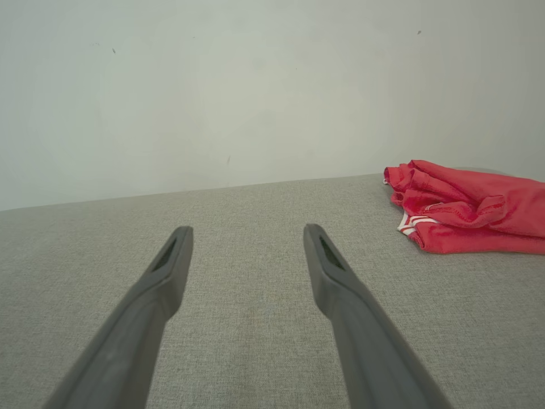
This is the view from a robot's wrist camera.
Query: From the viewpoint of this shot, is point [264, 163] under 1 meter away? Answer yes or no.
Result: yes
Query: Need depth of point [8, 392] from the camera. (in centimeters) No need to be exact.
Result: 18 centimeters, roughly.
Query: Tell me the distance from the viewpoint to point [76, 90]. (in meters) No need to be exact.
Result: Estimated at 0.57 meters.
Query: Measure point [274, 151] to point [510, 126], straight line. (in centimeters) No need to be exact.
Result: Just about 46 centimeters.
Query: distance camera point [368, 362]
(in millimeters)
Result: About 61 millimeters.
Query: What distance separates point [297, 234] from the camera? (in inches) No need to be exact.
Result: 12 inches from the camera.
